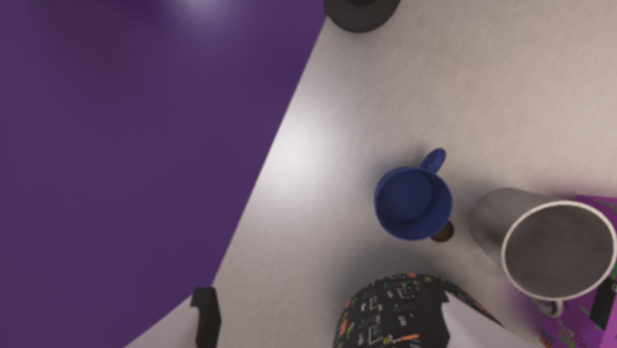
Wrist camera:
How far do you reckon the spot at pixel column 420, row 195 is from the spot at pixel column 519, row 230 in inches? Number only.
4.9

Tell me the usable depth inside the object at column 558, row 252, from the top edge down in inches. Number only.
3.9

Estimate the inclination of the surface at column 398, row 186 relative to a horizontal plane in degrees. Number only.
0

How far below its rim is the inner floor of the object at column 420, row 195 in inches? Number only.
2.2

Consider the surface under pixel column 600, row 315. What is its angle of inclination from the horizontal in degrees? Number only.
90

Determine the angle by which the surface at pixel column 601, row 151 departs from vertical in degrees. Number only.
90

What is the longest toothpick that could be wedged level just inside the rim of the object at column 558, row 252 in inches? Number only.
3.6

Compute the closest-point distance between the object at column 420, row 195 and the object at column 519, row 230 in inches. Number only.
1.6

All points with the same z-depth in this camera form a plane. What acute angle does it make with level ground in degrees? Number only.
10

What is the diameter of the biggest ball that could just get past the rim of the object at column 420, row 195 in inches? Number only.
3.1

